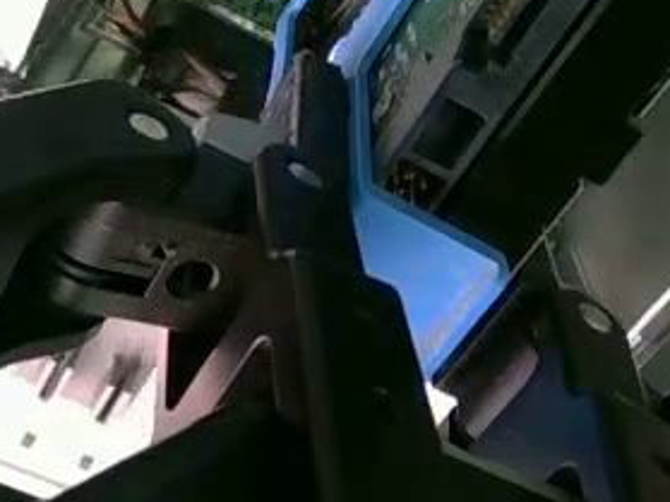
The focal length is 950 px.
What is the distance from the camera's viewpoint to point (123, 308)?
0.106 m

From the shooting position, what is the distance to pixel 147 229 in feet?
0.346

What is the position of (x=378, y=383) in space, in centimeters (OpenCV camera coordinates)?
(0.4, 1.2, 8.6)

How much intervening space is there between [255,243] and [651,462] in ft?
0.154

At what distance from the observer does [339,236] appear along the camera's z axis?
0.351ft

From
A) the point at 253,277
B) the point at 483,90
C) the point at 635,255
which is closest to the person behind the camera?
the point at 253,277

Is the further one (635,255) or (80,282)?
(635,255)

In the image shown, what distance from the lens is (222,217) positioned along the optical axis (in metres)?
0.109

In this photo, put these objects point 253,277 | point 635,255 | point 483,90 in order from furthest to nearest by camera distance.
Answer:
1. point 635,255
2. point 483,90
3. point 253,277

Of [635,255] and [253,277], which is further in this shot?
[635,255]

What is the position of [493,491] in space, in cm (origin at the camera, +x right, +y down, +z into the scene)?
(1.5, 2.2, 8.9)

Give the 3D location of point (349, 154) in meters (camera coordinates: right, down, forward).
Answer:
(0.002, -0.013, 0.128)

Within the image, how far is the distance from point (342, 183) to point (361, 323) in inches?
1.21

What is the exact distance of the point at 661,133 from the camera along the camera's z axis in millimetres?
427

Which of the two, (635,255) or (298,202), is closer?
(298,202)

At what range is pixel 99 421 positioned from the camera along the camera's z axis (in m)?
0.561

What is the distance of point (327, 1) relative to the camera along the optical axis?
210 mm

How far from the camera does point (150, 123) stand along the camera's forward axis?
10.8cm

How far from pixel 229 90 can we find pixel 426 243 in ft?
0.821

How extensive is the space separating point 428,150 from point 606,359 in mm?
37

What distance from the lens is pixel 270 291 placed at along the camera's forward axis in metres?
0.096

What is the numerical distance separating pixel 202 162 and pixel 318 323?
33 mm

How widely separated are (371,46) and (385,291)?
0.066 m
